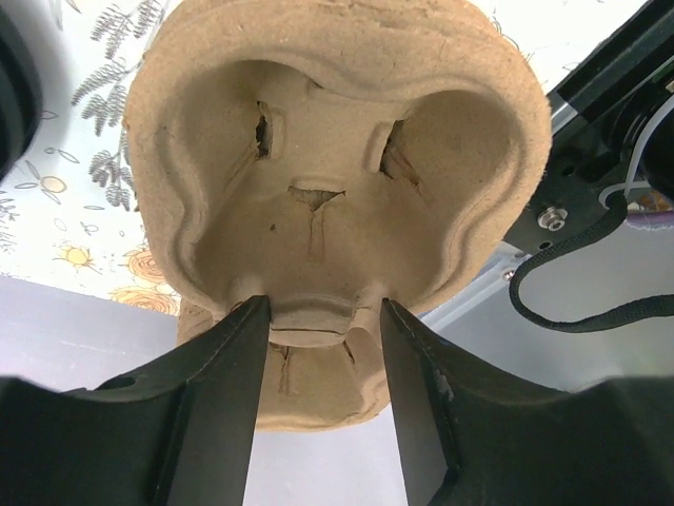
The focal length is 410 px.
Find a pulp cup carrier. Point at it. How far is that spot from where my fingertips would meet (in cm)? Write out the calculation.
Where the fingertips would meet: pixel (324, 306), depth ~ 14.9 cm
Pulp cup carrier: pixel (337, 211), depth ~ 16.1 cm
Ahead = object depth - fingertip depth = 16.1 - 14.9 = 1.2 cm
Right of the fingertips ~ 0.5 cm
Down from the fingertips ~ -3.6 cm
Straight-line distance = sqrt(ahead**2 + right**2 + down**2) = sqrt(1.2**2 + 0.5**2 + (-3.6)**2) = 3.8 cm
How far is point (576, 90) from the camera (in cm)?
17.1
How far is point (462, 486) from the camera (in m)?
0.067
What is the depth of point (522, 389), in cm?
6.7
